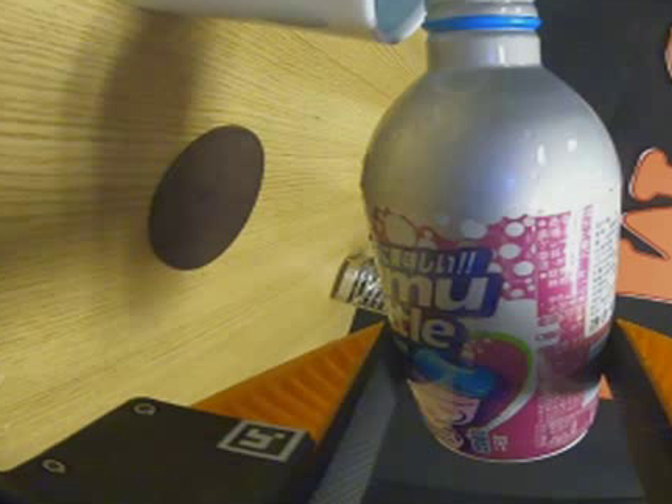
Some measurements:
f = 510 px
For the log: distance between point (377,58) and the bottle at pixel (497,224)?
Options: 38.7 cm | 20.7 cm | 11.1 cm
38.7 cm
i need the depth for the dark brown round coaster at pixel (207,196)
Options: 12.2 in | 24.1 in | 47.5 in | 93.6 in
12.2 in
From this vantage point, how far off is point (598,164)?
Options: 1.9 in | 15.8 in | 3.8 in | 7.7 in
3.8 in
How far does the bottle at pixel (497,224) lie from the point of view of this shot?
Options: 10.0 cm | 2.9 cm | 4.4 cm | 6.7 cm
10.0 cm
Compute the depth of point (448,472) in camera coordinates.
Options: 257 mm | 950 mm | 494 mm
950 mm
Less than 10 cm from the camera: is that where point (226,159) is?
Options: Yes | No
No
